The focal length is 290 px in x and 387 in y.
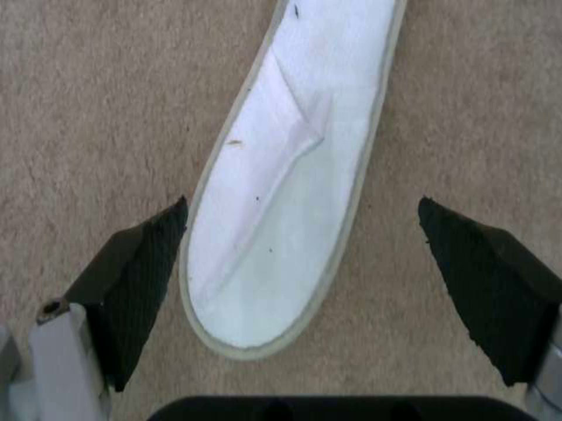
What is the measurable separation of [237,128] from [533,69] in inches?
7.88

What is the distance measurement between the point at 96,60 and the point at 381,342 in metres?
0.266

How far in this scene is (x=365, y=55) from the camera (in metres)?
0.173

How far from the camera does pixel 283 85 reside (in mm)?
177

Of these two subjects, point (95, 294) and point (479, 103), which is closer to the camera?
point (95, 294)

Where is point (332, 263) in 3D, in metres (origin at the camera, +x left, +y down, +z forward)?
(-0.034, 0.026, 0.182)

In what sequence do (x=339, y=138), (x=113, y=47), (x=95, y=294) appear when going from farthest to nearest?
(x=113, y=47) → (x=339, y=138) → (x=95, y=294)

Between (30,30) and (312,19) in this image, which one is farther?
(30,30)

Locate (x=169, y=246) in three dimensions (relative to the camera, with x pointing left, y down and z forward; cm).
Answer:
(4.2, 1.0, 10.7)

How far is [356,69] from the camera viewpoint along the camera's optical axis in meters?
0.174

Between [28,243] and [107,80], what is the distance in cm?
11.7

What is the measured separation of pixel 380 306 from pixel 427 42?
5.57 inches

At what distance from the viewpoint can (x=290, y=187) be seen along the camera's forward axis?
0.570 feet

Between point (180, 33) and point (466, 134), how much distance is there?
0.693ft

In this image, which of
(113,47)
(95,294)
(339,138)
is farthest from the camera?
(113,47)

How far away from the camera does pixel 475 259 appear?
0.293 ft

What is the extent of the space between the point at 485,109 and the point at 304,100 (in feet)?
0.414

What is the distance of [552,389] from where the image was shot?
0.222 feet

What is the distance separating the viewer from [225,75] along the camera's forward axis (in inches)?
8.12

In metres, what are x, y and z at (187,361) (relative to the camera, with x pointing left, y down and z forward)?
(0.071, 0.086, 0.214)

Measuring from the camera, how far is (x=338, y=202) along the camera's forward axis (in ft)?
0.576

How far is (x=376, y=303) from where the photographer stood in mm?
200
